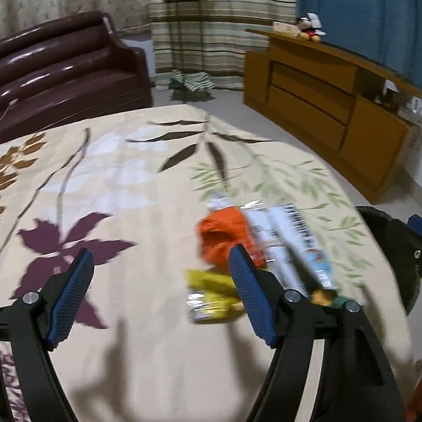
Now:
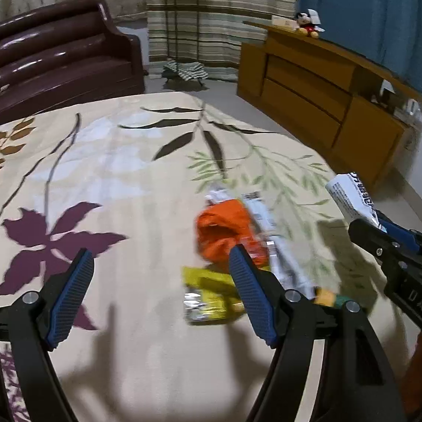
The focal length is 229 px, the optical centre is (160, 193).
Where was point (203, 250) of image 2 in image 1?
[205, 254]
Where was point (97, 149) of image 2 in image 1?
[106, 162]
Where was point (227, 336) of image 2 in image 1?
[228, 335]
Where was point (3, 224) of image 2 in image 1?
[18, 233]
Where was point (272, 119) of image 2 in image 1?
[278, 125]
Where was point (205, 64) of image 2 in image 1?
[211, 73]
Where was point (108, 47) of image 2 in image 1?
[113, 61]
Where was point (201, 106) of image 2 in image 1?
[205, 118]
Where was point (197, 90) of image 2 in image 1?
[204, 100]
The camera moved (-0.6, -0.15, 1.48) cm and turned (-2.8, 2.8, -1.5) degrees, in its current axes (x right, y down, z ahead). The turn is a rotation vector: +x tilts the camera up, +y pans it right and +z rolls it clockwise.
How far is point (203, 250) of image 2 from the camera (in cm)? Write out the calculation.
Match in image 1: (205, 254)
Lens distortion: small
Corrected for the turn = (205, 254) rotated by (2.8, -2.8, 1.5) degrees = (192, 243)
Shift in x = 192 - 203 = -11 px
Pixels from centre = 192 - 160 = 32 px
Depth = (focal length * move right - pixels from centre * move ahead) / shift = (229 * (-0.6) - 32 * 1.48) / (-11) = (-137.4 - 47.36) / (-11) = -184.76 / (-11) = 16.8 cm
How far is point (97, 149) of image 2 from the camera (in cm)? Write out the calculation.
Match in image 1: (106, 162)
Lens distortion: small
Corrected for the turn = (106, 162) rotated by (2.8, -2.8, 1.5) degrees = (95, 148)
Shift in x = 95 - 97 = -2 px, too small to triangulate
Estimated depth: about 29.0 cm
